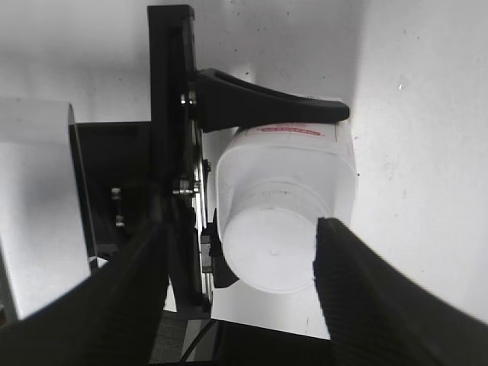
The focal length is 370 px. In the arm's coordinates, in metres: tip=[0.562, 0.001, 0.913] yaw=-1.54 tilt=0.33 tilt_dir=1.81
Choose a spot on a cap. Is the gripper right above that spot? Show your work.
Cap: at (271, 247)
Going straight down, the gripper lands at: (248, 234)
Gap right in the picture ≈ 0.008 m
Gap up in the picture ≈ -0.004 m
Picture right, in the arm's axes = (cos(yaw), sin(yaw)) = (cos(-1.54), sin(-1.54)) = (0.031, -1.000)
Picture up, in the arm's axes = (-sin(yaw), cos(yaw)) = (1.000, 0.031)
Move = gap right × picture right + gap up × picture up = 0.008 × (0.031, -1.000) + (-0.004) × (1.000, 0.031) = (-0.004, -0.008) m
Target = tip + move = (0.562, 0.001) + (-0.004, -0.008) = (0.558, -0.007) m
Distance to move = √((-0.004)² + (-0.008)²) = 0.009 m
Lined up (within 0.02 m)? 0.009 < 0.02, so yes
